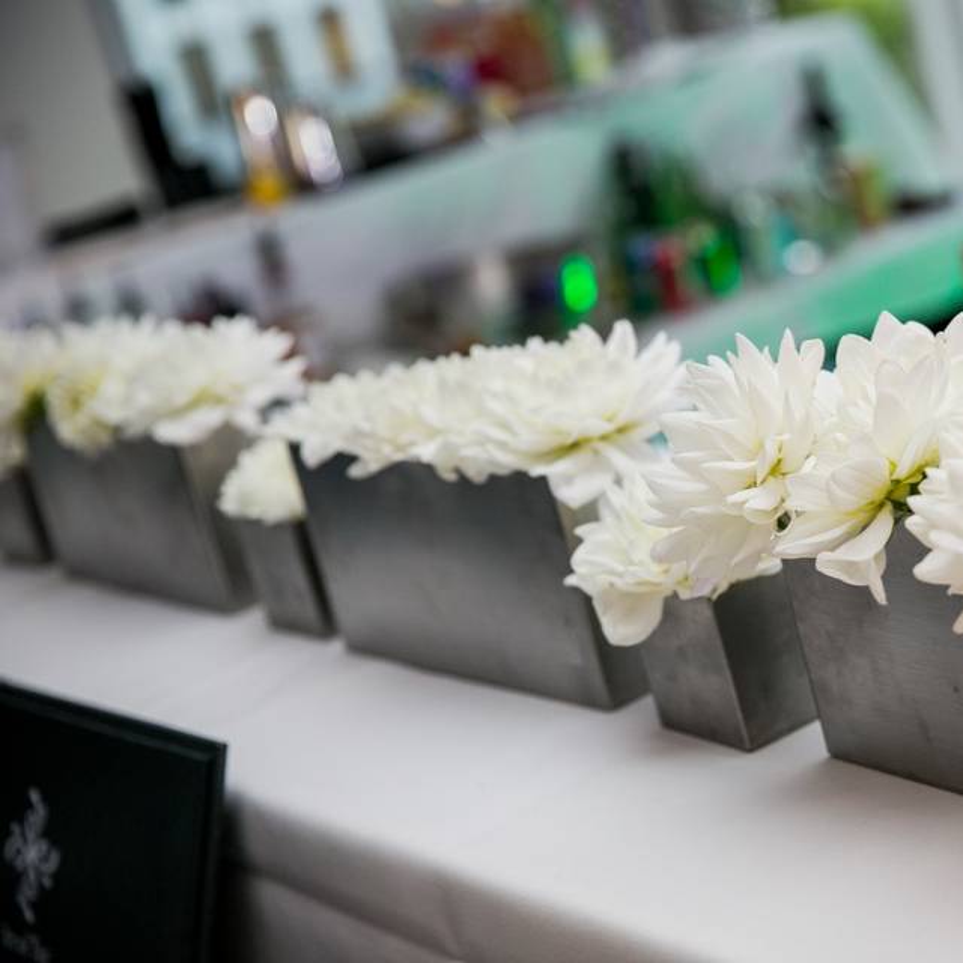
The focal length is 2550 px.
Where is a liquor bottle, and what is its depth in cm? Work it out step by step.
Location: (825, 164)
Opposite edges: (814, 65), (834, 249)
Apparent size = sqrt((834 - 814)^2 + (249 - 65)^2) = 185 px
True size: about 26.6 cm
Distance from the camera = focal length * true size / apparent size = 2550 * 26.6 / 185 = 366.6 cm
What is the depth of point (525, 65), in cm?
410.9
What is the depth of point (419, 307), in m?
3.350
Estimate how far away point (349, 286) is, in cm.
329.1
